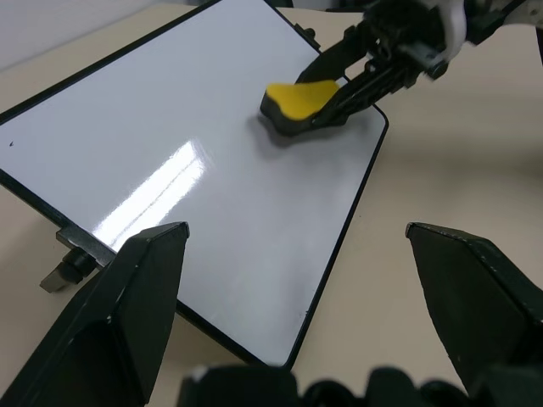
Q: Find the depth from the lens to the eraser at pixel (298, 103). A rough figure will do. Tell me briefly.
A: 0.23 m or so.
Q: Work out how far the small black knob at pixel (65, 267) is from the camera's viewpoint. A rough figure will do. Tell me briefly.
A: Close to 0.14 m.
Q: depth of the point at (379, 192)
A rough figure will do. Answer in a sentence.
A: It's roughly 0.28 m from the lens.
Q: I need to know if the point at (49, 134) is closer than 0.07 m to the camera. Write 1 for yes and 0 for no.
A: 0
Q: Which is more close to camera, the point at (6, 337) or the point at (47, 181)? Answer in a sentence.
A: It's the point at (47, 181).
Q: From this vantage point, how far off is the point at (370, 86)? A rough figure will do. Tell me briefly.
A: About 0.23 m from the camera.
